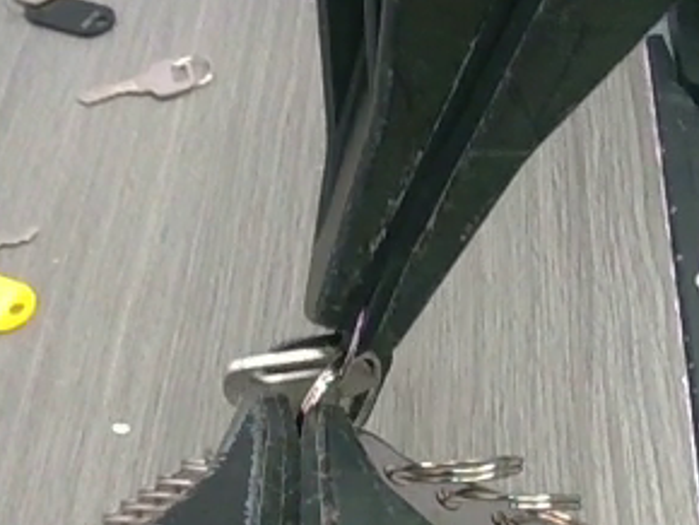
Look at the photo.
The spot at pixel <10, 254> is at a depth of 36.7 cm.
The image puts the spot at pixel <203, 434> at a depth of 31.4 cm.
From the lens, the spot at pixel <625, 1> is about 10.4 cm away.
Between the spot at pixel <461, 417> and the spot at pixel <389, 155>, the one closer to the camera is the spot at pixel <389, 155>.
